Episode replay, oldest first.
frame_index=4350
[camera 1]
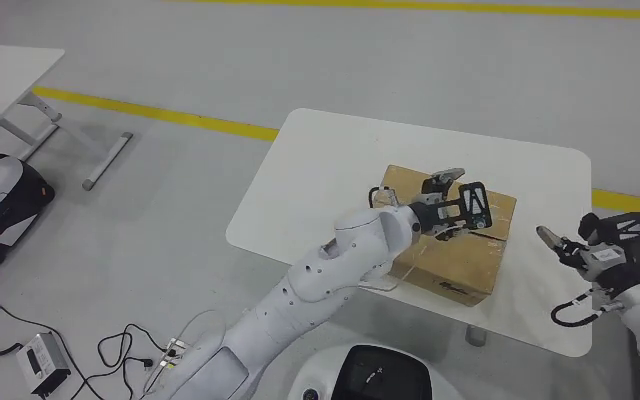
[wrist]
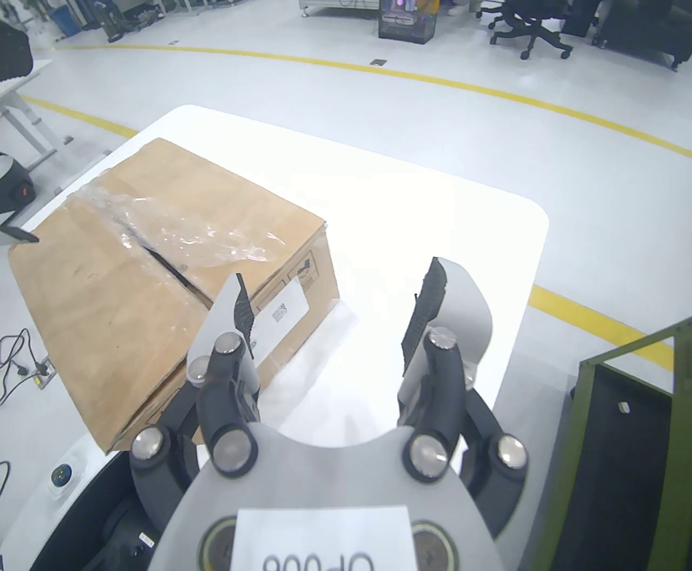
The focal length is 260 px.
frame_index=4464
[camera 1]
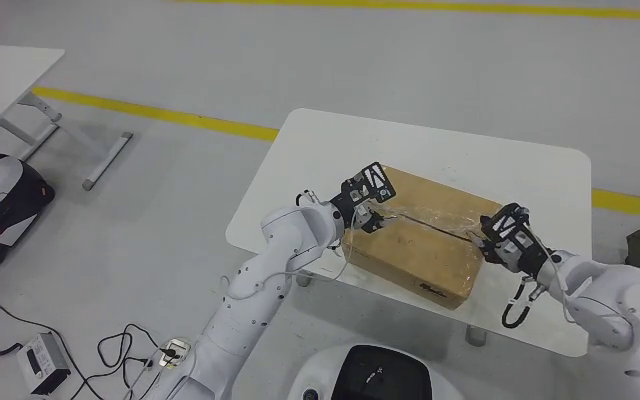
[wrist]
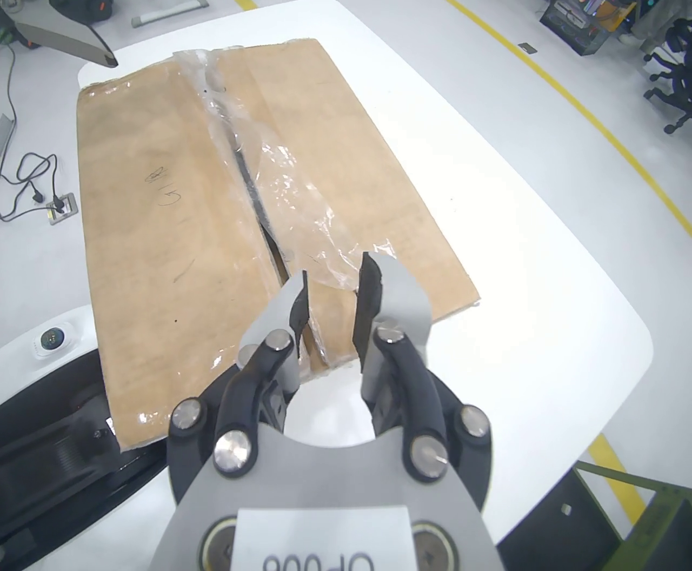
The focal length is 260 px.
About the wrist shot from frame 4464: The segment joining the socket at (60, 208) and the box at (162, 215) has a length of 129.1 cm.
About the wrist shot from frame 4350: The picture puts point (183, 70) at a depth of 241.3 cm.
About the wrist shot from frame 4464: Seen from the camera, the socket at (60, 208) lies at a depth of 98.3 cm.
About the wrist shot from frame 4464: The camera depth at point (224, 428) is 6.2 cm.
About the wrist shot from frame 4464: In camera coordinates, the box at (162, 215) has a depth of 18.4 cm.
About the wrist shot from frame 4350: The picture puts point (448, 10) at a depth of 259.5 cm.
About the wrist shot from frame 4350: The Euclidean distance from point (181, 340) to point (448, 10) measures 412.4 cm.
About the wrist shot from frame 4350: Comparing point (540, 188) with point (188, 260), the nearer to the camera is point (188, 260).
